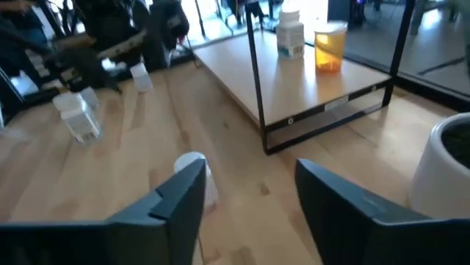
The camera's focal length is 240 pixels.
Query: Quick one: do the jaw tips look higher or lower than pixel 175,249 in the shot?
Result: higher
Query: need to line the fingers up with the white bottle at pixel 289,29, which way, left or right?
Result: right
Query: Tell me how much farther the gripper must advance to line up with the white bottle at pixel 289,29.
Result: 0.266 metres
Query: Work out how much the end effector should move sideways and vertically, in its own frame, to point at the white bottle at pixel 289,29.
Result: right: 0.064 metres, then up: 0.073 metres
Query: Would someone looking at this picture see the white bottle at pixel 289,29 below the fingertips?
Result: no
